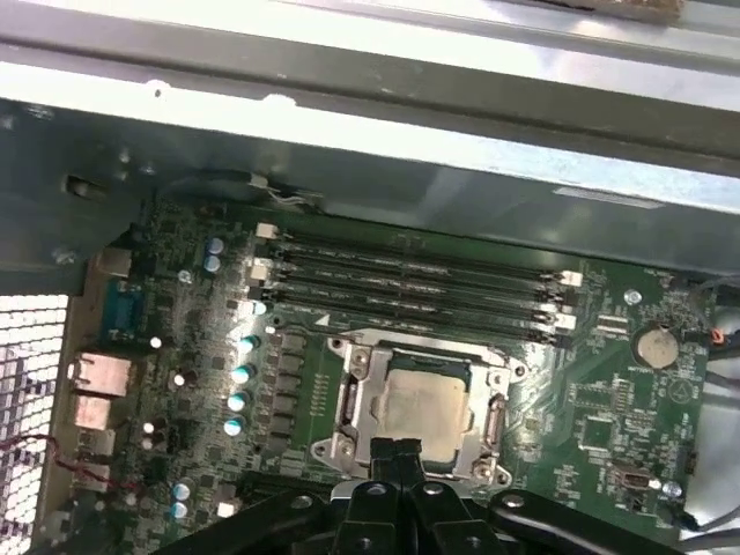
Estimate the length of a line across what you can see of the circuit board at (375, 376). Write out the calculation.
Physical size: about 28.6 cm
Edge pixels: (128, 376), (703, 376)
Size in the image = 703 - 128 = 575 px
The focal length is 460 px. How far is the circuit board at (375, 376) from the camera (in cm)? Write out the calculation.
Distance = focal length * physical size / size in the image = 460 * 28.6 / 575 = 22.9 cm
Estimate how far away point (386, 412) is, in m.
0.226
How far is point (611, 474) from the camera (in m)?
0.233
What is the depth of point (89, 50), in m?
0.085
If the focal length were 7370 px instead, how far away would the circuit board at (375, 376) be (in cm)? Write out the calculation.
Distance = focal length * physical size / size in the image = 7370 * 28.6 / 575 = 366.6 cm
